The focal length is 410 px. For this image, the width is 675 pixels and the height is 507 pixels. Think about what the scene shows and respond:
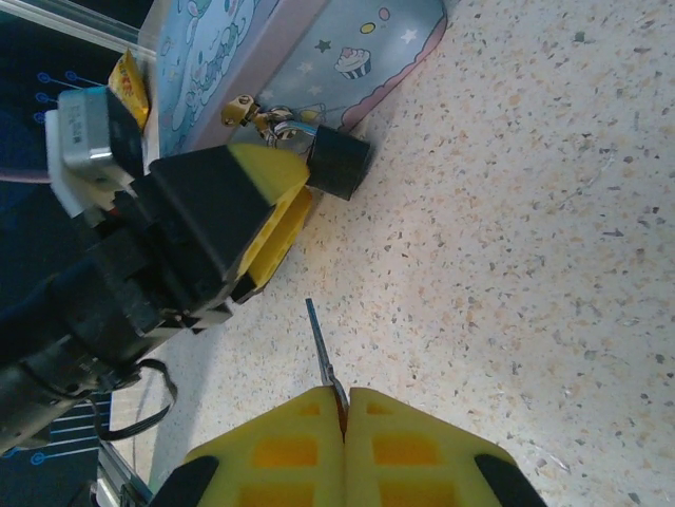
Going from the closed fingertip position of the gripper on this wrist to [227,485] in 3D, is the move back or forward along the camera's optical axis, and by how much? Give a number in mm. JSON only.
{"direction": "back", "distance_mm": 36}

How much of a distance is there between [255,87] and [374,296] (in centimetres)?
11.3

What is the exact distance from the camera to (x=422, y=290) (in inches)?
7.17

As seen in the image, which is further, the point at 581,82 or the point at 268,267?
the point at 268,267

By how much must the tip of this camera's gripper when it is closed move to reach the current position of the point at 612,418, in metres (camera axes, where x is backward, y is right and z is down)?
(-0.029, 0.080, 0.013)

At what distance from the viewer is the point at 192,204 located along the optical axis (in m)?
0.174

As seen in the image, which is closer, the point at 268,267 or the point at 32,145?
the point at 268,267

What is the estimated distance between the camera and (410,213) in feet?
0.629

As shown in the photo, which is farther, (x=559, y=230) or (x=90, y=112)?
(x=90, y=112)

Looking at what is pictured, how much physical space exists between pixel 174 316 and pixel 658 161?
18.3 cm

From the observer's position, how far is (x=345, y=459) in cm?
6.3

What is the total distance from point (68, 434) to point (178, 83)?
0.685 meters

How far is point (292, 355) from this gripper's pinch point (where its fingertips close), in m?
0.170

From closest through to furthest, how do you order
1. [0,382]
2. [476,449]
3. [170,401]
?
[476,449] → [0,382] → [170,401]

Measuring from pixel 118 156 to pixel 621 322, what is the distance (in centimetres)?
22.2

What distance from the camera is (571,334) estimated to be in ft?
0.435

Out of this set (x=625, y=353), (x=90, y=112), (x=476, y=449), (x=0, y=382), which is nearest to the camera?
(x=476, y=449)

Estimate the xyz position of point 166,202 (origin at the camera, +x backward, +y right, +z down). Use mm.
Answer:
(-176, -74, -24)

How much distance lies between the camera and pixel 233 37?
0.589 feet

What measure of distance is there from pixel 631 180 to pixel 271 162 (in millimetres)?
139

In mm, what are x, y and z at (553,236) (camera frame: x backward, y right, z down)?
(-140, 73, -7)

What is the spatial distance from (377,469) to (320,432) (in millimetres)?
14

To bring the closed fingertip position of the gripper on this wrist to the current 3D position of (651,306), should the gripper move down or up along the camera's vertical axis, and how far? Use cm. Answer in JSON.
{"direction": "up", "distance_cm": 2.1}

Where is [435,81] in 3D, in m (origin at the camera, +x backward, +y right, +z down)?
(-0.187, 0.044, -0.080)

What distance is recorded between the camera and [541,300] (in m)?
0.141

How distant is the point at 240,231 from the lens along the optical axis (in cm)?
17.5

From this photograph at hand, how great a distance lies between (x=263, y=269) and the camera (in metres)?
0.229
